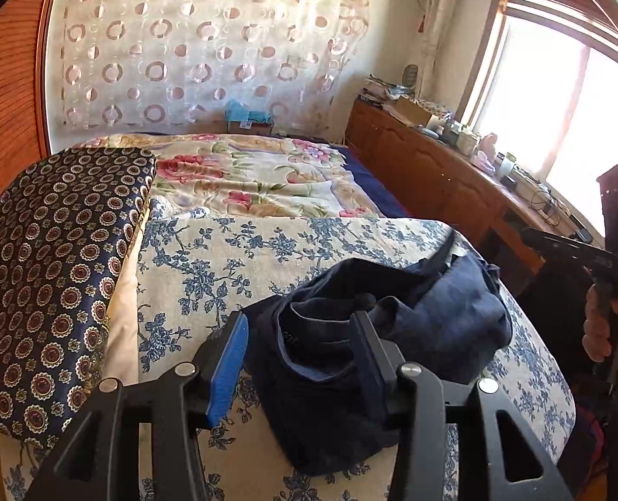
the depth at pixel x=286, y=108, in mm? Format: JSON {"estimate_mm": 1796}
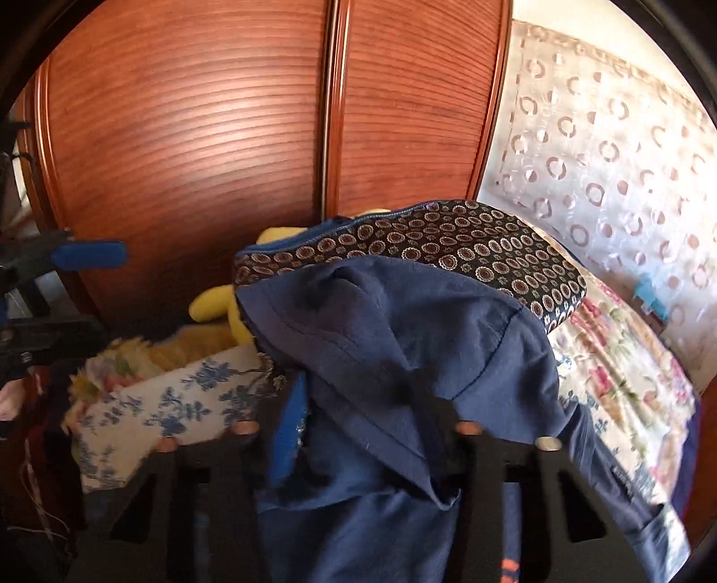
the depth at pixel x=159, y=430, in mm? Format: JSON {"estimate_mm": 159}
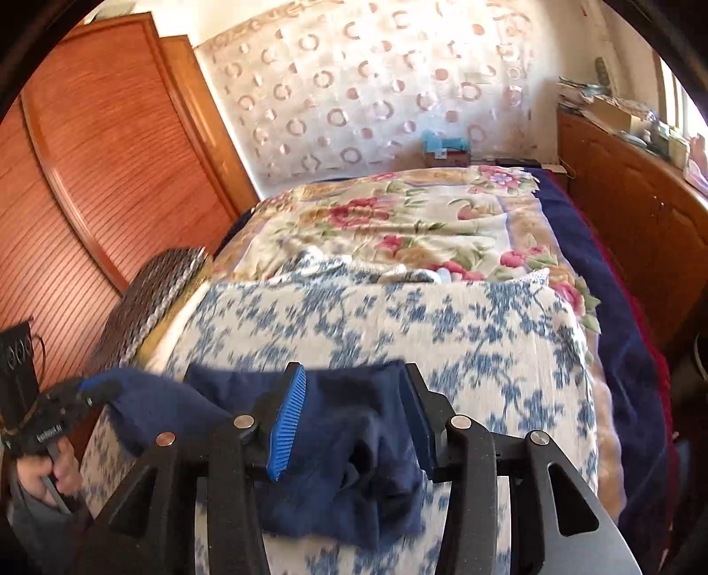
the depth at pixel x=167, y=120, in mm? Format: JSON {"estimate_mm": 788}
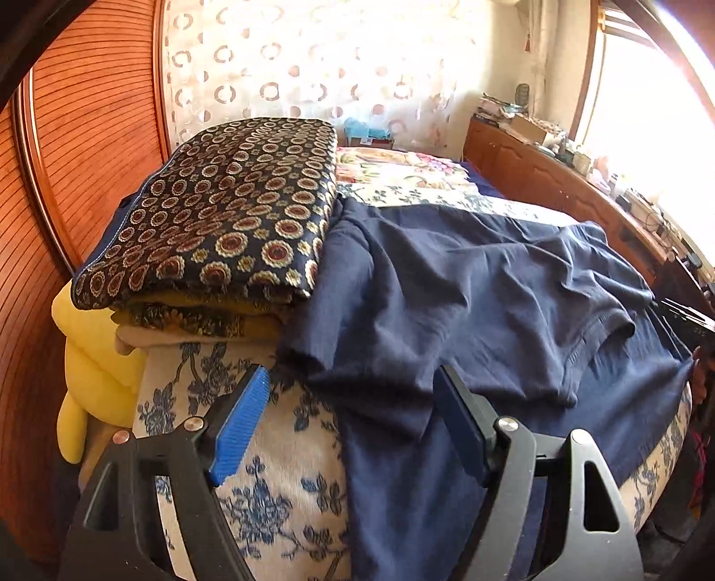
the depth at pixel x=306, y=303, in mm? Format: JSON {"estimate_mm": 133}
